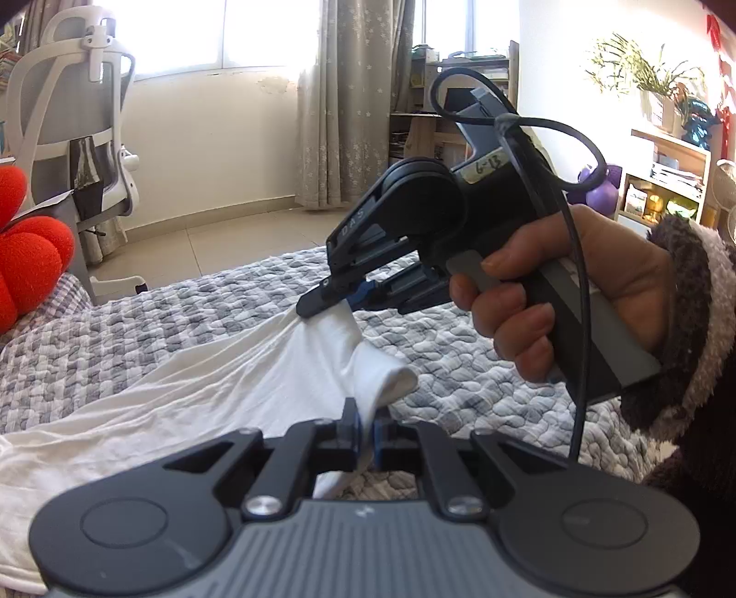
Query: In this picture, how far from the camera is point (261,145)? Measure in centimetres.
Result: 203.9 centimetres
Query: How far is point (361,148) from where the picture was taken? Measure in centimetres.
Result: 216.0 centimetres
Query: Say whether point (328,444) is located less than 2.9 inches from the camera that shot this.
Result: No
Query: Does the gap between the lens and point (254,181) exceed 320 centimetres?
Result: No
